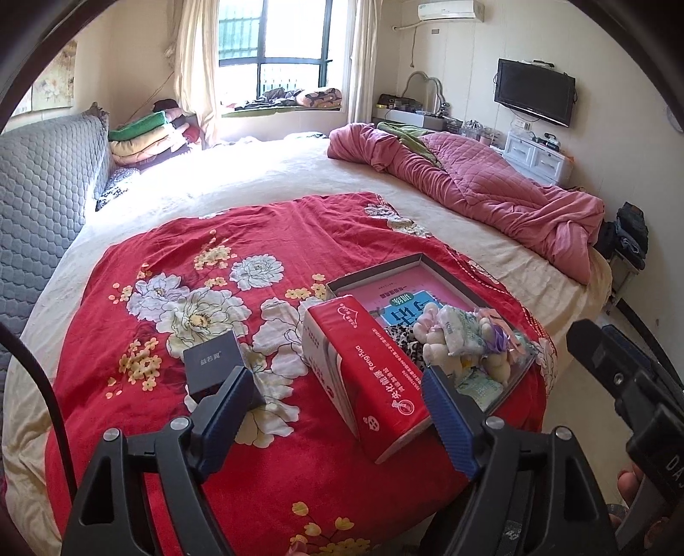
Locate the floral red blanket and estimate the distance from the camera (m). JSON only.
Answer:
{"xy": [141, 265], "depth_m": 0.465}

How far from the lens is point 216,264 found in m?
0.490

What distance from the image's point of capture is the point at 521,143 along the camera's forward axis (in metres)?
1.410

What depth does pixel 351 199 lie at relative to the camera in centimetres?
73.6

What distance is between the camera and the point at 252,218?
2.030 ft

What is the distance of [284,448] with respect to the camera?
25.6 centimetres

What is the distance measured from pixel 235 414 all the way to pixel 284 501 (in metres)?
0.197

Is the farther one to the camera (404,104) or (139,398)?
(404,104)

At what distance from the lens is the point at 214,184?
858 mm

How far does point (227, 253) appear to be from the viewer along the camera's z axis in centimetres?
51.8

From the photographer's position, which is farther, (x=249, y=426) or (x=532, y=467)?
(x=249, y=426)

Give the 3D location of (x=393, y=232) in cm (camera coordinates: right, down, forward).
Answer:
(12.1, -14.9, 56.8)

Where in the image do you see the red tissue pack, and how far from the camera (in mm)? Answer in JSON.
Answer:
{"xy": [364, 377], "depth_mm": 237}

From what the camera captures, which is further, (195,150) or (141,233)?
(195,150)

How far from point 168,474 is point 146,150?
1934 millimetres

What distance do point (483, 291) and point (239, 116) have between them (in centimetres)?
282.9

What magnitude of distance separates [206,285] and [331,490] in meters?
0.398

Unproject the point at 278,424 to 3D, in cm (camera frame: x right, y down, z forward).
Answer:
(-7.1, 14.7, 27.8)

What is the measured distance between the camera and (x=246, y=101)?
2315mm
